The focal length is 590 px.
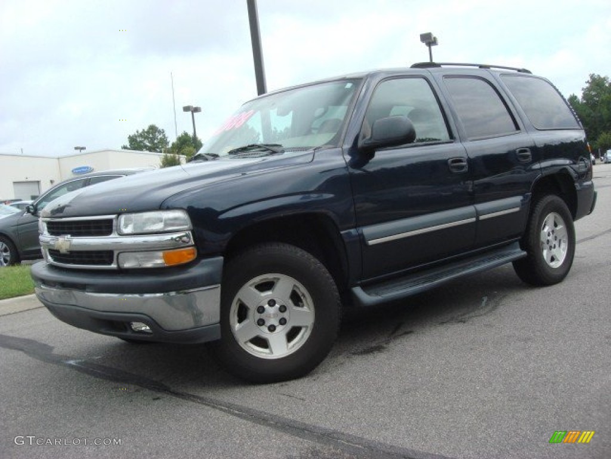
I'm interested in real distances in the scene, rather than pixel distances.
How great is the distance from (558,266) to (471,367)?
2490 millimetres

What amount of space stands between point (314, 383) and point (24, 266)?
735cm

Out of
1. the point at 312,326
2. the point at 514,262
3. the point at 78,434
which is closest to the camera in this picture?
the point at 78,434

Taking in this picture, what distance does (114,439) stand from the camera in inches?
114

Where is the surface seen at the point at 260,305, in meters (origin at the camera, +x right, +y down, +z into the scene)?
(-0.26, 0.44, 3.43)

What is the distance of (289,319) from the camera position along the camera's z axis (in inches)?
138

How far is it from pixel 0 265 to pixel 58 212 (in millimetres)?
7498

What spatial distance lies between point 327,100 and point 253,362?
1.96m

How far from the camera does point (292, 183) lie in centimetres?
352

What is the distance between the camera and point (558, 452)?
254 cm

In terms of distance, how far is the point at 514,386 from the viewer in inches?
128

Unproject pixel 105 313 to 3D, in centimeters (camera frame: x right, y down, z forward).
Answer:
(-107, 45, 316)

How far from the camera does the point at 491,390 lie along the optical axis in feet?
10.5

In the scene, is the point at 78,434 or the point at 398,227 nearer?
the point at 78,434

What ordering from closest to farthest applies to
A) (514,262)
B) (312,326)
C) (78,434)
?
(78,434)
(312,326)
(514,262)

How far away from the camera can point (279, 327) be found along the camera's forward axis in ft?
11.4

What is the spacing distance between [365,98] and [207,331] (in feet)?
6.57

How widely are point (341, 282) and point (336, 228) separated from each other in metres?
0.39

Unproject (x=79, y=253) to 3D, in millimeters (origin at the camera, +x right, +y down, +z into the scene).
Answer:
(-1297, 138, 3396)

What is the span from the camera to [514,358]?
368 centimetres

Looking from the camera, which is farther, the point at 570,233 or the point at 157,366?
the point at 570,233

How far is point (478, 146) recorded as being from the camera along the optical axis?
15.5ft

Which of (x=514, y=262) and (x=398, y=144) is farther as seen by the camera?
(x=514, y=262)
